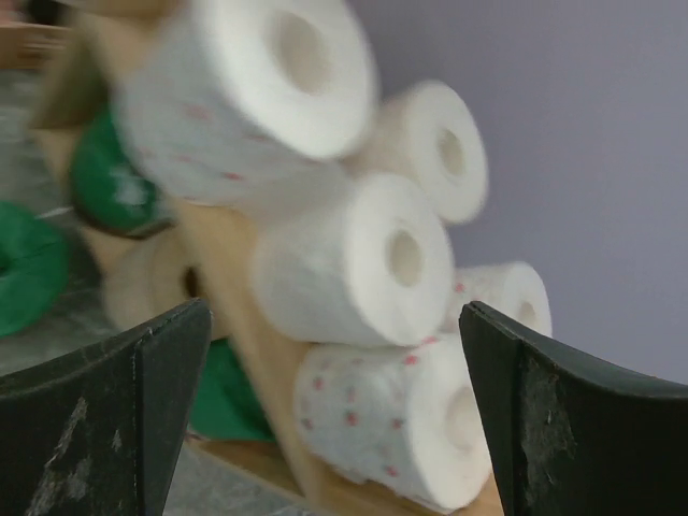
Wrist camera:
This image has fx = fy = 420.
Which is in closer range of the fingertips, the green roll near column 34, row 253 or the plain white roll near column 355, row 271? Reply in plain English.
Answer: The plain white roll — that one's closer.
